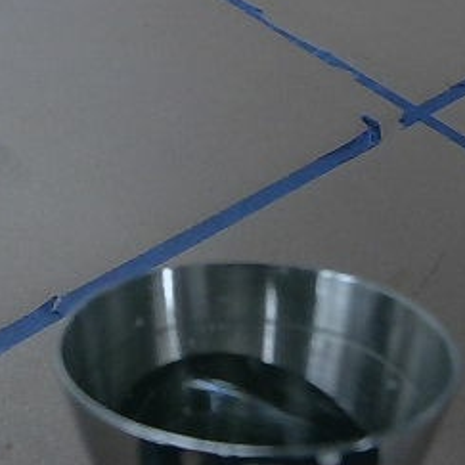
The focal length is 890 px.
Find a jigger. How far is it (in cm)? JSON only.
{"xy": [263, 402], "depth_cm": 13.2}
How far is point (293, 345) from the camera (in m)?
0.135
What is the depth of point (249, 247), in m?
0.421
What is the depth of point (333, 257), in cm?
42.1
